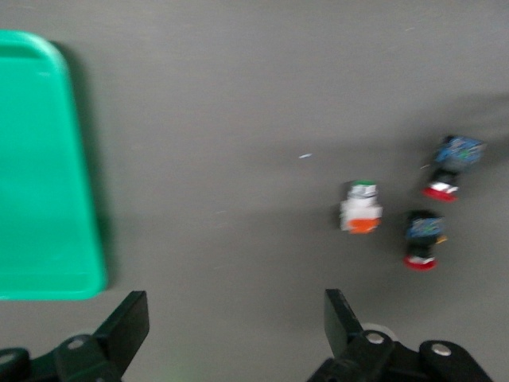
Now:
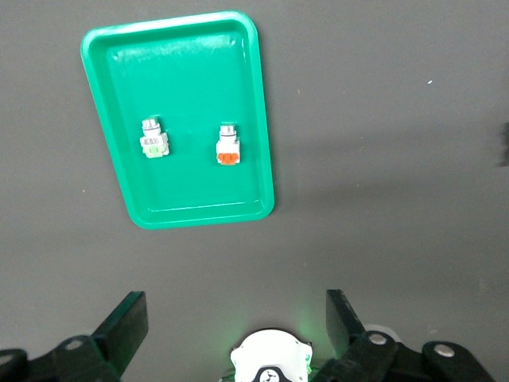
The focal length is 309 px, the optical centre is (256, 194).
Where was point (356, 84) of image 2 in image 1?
[211, 147]
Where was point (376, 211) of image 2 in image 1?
[242, 299]
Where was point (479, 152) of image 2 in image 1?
[366, 244]
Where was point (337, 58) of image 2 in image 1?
[185, 112]
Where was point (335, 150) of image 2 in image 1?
[187, 223]
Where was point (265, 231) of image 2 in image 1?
[104, 308]
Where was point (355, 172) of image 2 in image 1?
[215, 252]
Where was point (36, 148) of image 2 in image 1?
out of view
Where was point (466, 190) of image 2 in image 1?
[351, 286]
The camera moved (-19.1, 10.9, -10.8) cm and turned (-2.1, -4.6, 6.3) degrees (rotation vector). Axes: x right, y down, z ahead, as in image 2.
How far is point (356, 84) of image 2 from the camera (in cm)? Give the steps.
Match in image 1: (211, 147)
Lens distortion: small
Corrected for the turn = (211, 147) rotated by (2.1, 4.6, -6.3) degrees = (230, 140)
Parallax in x = 230 - 356 = -126 px
Pixels from centre = 230 - 256 = -26 px
Depth = (focal length × move right - pixels from centre × move ahead) / parallax = (309 × (-19.1) - (-26) × (-10.8)) / (-126) = (-5901.9 - 280.8) / (-126) = -6182.7 / (-126) = 49.1 cm
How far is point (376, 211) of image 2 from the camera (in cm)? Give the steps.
Match in image 1: (242, 299)
Lens distortion: small
Corrected for the turn = (242, 299) rotated by (2.1, 4.6, -6.3) degrees = (278, 286)
Parallax in x = 278 - 376 = -98 px
Pixels from centre = 278 - 256 = 22 px
Depth = (focal length × move right - pixels from centre × move ahead) / parallax = (309 × (-19.1) - 22 × (-10.8)) / (-98) = (-5901.9 - (-237.6)) / (-98) = -5664.3 / (-98) = 57.8 cm
